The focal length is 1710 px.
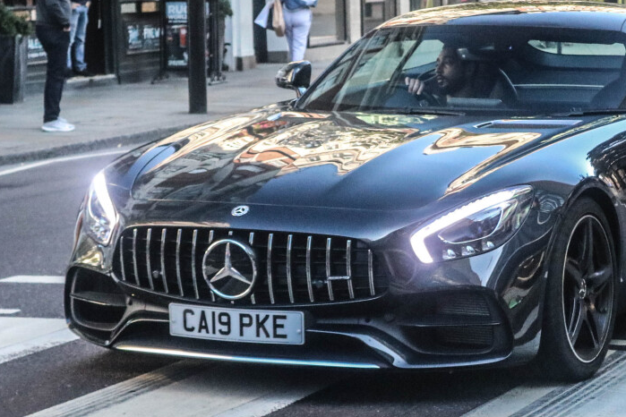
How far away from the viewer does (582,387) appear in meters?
6.16

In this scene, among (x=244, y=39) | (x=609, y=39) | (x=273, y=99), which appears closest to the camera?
(x=609, y=39)

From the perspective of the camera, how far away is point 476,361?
231 inches

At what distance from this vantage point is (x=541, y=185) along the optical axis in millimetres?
6065

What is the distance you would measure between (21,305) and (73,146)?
8.26 m

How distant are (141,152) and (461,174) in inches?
57.4

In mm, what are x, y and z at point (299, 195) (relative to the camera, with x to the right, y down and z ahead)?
(-47, -45, 5990)

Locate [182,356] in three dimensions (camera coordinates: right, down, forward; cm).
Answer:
(-46, 52, 610)

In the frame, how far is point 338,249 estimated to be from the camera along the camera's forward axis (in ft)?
19.1

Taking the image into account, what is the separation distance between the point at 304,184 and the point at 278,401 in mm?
769

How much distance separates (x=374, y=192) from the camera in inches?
234

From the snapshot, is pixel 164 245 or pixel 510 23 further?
pixel 510 23

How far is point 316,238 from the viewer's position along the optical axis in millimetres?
5829

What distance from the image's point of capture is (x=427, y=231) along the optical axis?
5799mm

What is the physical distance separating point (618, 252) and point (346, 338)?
4.45ft

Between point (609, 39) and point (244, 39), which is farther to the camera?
point (244, 39)

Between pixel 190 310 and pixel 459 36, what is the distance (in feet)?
6.60

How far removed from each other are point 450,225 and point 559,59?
162 centimetres

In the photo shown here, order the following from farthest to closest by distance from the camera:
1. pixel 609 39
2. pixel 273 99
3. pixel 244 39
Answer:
pixel 244 39
pixel 273 99
pixel 609 39

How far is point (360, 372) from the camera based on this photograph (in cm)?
647

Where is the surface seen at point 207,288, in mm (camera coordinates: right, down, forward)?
(-368, 280, 6012)

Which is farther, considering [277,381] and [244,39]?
[244,39]

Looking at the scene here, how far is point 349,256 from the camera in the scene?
5802 mm
